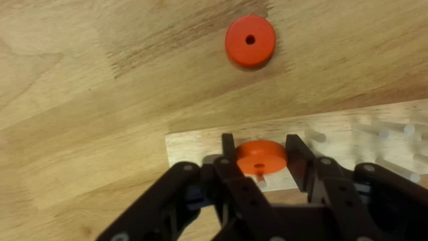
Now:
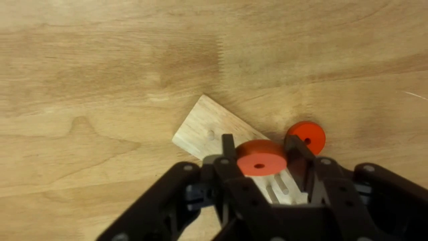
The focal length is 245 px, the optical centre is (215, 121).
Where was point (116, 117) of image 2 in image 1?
[30, 28]
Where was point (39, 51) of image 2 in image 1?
out of view
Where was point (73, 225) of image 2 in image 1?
[14, 178]
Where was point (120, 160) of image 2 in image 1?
[46, 80]
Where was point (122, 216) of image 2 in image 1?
on the gripper
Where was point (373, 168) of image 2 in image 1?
on the gripper
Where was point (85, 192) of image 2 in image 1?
[18, 131]
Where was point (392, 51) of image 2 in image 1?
out of view
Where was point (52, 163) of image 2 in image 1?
out of view
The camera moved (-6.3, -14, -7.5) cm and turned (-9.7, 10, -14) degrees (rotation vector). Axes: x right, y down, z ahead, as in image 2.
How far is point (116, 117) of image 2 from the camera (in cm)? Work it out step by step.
Same point in image 1: (30, 28)
Lens distortion: small
With the camera's turn undone = (30, 28) rotated by (9.7, -10, 14) degrees = (-31, -108)
Parallax in y = -108 − 117 = -225 px
Pixels from centre = -108 − 121 = -229 px
Depth = (focal length × move down − pixels from centre × move ahead) / parallax = (245 × (-14) − (-229) × (-7.5)) / (-225) = (-3430 − 1717.5) / (-225) = -5147.5 / (-225) = 22.9 cm
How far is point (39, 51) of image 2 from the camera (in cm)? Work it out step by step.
Same point in image 1: out of view, so can't triangulate
Depth by eye ≈ 21.2 cm
